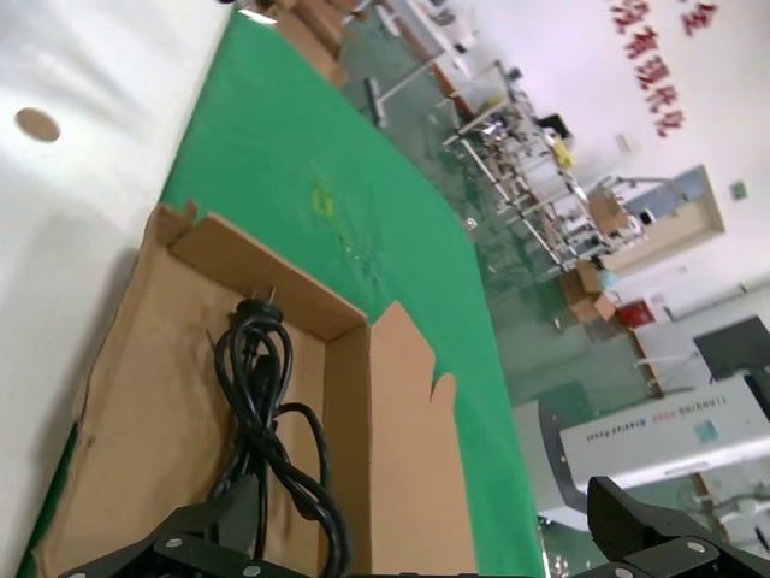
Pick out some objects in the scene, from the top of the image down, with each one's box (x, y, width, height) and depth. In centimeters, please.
1. open cardboard box: [268, 0, 80, 88], 171.4 cm
2. brown cardboard box: [270, 6, 74, 79], 161.1 cm
3. metal frame cart: [443, 61, 171, 211], 492.9 cm
4. brown cardboard box: [588, 194, 41, 41], 490.4 cm
5. open cardboard box: [36, 205, 439, 373], 29.3 cm
6. brown cardboard box: [558, 261, 58, 62], 526.3 cm
7. black power cable: [209, 299, 141, 279], 35.8 cm
8. black monitor: [694, 317, 76, 64], 541.6 cm
9. white robot machine: [514, 374, 256, 157], 193.2 cm

